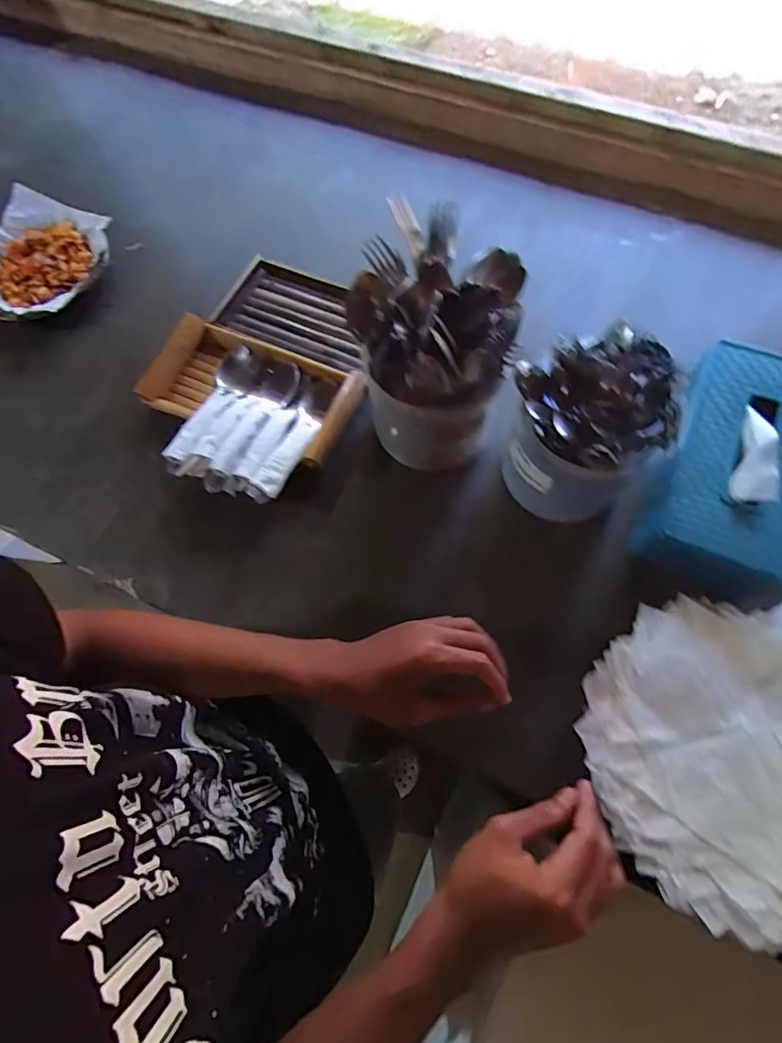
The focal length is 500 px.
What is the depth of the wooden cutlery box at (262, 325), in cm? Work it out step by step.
Edge pixels: (174, 326), (364, 396)
Physical size ≈ 25.5 cm
Apparent size = √((364 - 174)² + (396 - 326)²) = 202 px
Depth = focal length · physical size / apparent size = 500 · 25.5 / 202 = 63.1 cm
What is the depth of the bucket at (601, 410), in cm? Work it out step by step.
Edge pixels: (585, 339), (585, 521)
Physical size ≈ 17.6 cm
Apparent size = 521 - 339 = 182 px
Depth = focal length · physical size / apparent size = 500 · 17.6 / 182 = 48.4 cm
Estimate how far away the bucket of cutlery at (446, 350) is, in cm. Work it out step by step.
Edge pixels: (455, 212), (380, 441)
Physical size ≈ 25.0 cm
Apparent size = √((455 - 380)² + (441 - 212)²) = 241 px
Depth = focal length · physical size / apparent size = 500 · 25.0 / 241 = 51.9 cm
